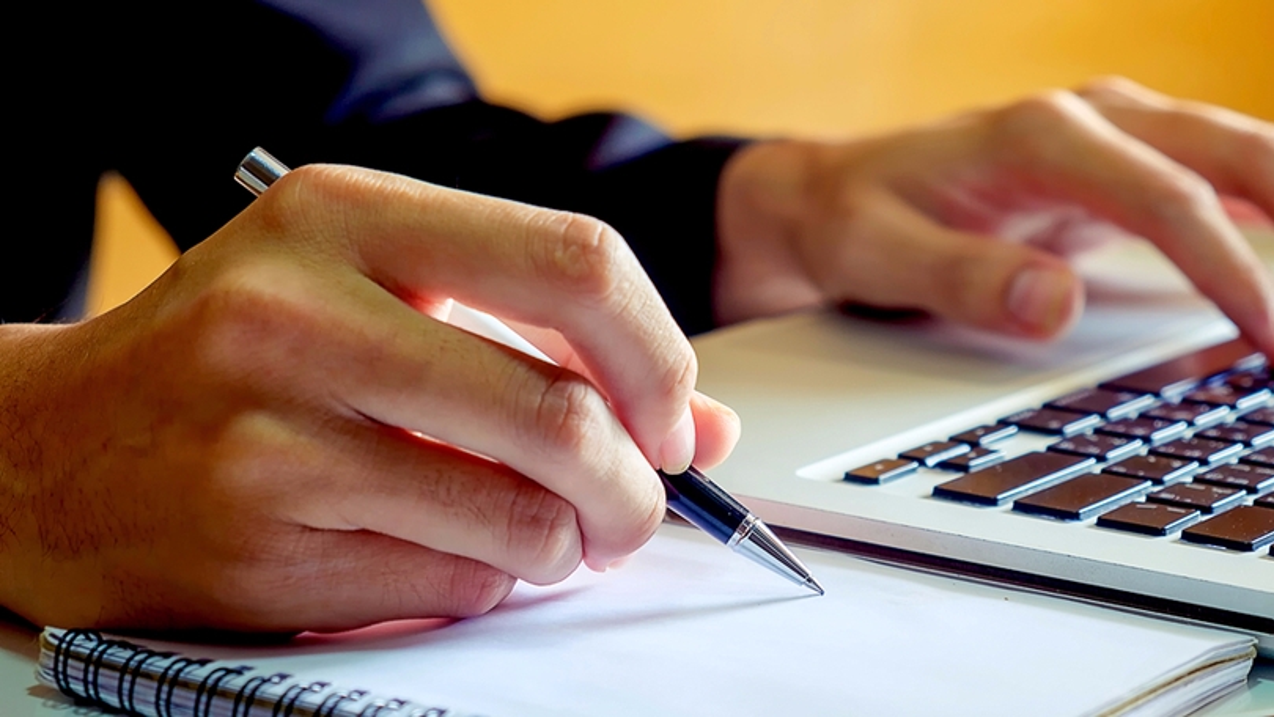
> Which one is closer to the lens, the laptop keyboard at pixel x=1248, y=439 or the spot at x=44, y=489, in this image?
the spot at x=44, y=489
> Quick one: depth of the black keyboard key at pixel x=1012, y=478?
51.6 centimeters
> Which lies at a shorter distance from the camera: the spot at x=287, y=430 or the spot at x=667, y=170?
the spot at x=287, y=430
> what is distance of the pen at pixel x=678, y=488 to the camera
48.0 centimeters
> Determine the distance from the laptop keyboard at pixel x=1248, y=439 to the pen at pixel x=678, y=488.
14.4 centimeters
> What's the camera depth reading for the spot at x=329, y=198?
44.8 centimeters
